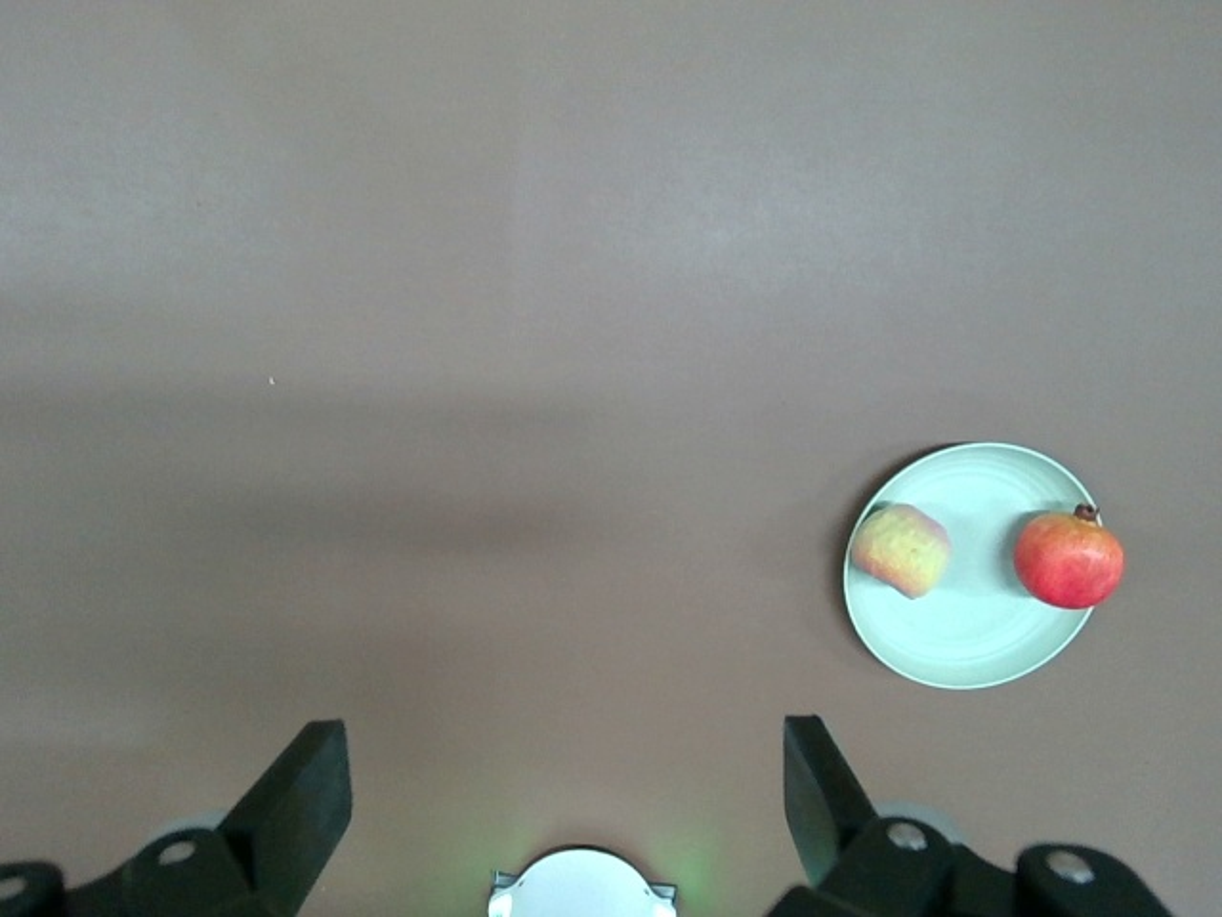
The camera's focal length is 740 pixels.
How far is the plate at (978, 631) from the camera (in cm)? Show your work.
True span ≈ 22.0 cm
Opposite edges: (966, 689), (970, 444)
Span in the image = √((970 − 966)² + (689 − 444)²) = 245 px
Depth = focal length × true span / span in the image = 740 × 22.0 / 245 = 66.4 cm
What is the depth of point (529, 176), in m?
0.591
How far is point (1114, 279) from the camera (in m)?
0.597
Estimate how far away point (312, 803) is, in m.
0.130
